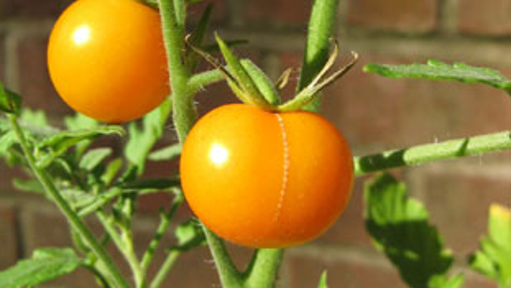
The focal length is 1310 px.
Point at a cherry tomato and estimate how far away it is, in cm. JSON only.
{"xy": [267, 175], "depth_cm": 23.4}
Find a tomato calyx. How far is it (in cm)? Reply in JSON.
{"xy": [263, 86], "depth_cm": 24.4}
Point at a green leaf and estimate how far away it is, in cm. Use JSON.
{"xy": [411, 246], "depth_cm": 34.8}
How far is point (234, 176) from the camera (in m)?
0.232
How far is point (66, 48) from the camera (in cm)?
25.5
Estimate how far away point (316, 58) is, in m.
0.259
